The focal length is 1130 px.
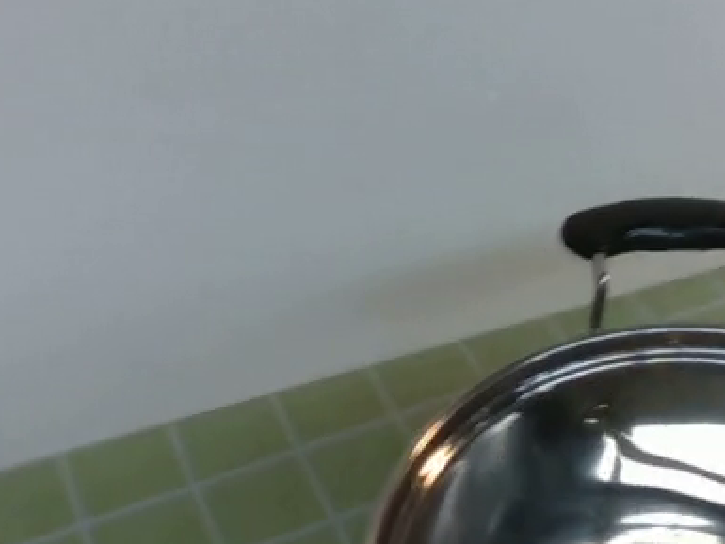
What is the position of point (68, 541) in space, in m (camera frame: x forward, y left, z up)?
(0.502, 0.125, -0.115)

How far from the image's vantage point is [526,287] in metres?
0.580

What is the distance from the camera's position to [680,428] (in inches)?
16.52

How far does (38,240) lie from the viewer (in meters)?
0.463

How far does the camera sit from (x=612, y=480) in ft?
1.397

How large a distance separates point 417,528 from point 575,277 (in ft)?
0.797

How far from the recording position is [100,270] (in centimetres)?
48.2

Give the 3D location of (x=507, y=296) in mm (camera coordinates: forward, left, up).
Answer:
(580, -74, -13)

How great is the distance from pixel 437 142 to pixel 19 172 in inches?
6.84

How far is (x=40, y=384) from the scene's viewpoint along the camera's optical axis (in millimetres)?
510

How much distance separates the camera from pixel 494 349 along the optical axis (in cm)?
59.0

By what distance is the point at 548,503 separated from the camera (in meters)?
0.422

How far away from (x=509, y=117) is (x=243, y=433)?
19.4cm

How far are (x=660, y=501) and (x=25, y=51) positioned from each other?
0.286 m

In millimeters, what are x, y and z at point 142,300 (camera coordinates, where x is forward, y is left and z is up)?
(499, 95, -12)

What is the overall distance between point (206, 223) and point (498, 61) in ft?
0.465

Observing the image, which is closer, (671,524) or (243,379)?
(671,524)

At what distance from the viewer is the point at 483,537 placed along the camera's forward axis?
0.409 meters

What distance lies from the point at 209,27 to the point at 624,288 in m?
0.299

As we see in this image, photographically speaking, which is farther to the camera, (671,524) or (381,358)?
(381,358)
